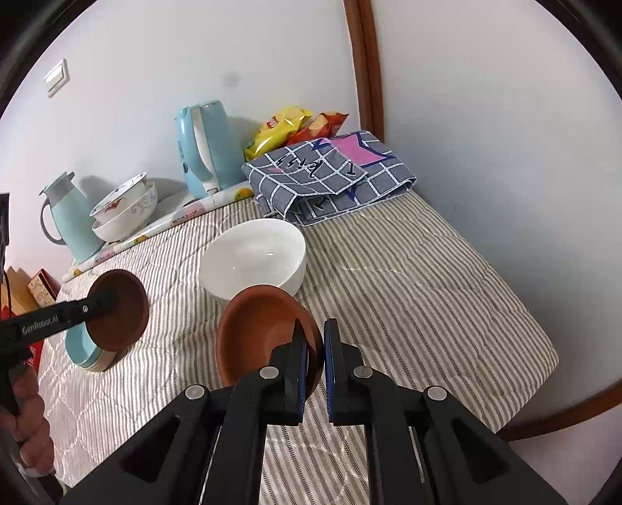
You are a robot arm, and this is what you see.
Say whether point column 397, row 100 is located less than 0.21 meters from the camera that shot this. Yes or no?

No

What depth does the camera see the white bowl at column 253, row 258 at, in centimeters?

29 centimeters

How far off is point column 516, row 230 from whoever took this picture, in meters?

0.30 meters

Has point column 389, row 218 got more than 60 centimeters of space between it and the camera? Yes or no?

No

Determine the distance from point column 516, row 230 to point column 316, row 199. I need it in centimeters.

36 centimeters

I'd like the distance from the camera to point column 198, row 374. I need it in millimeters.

221 millimeters

